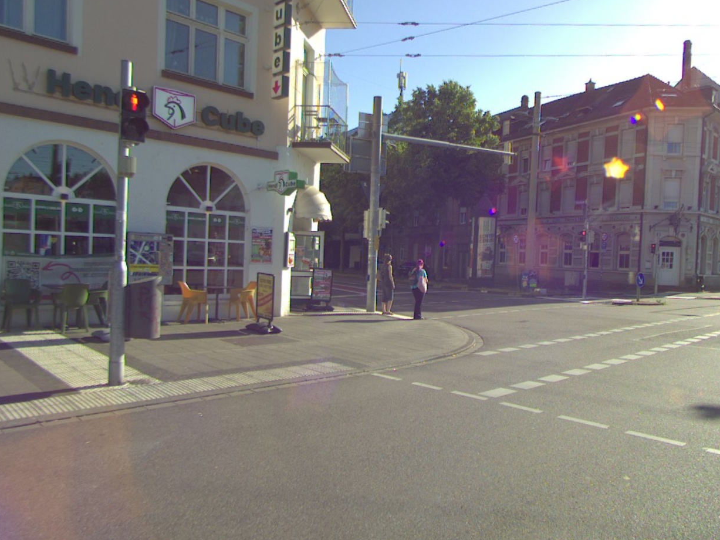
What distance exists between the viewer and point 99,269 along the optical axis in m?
11.9

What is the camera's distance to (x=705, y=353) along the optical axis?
978cm

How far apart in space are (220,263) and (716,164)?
35393 millimetres

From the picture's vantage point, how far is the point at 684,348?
34.0 feet

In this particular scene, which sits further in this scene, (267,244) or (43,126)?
(267,244)

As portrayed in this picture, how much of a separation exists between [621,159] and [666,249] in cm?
635

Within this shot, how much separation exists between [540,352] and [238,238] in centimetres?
757

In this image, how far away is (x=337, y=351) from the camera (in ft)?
30.3

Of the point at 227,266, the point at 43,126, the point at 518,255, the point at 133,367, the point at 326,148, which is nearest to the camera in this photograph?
the point at 133,367

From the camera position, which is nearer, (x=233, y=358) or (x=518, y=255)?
(x=233, y=358)

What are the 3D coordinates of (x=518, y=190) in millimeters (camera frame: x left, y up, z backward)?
(-13016, 6284, -47289)

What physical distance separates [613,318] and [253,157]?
34.1 ft

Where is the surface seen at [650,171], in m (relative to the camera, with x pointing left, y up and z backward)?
(-18.35, 5.96, -36.09)

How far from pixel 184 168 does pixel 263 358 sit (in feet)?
28.1

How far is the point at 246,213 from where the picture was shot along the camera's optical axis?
1402 cm

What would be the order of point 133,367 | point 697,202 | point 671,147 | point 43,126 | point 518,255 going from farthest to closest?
point 518,255 > point 671,147 > point 697,202 > point 43,126 > point 133,367

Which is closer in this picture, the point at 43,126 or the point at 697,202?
the point at 43,126

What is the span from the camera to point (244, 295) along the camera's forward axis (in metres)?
13.3

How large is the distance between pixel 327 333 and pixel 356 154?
7806 millimetres

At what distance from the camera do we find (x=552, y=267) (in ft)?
143

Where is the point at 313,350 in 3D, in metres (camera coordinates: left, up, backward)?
(0.74, -1.22, -9.27)

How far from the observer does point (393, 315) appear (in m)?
15.5

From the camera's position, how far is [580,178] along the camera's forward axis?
41.3 m
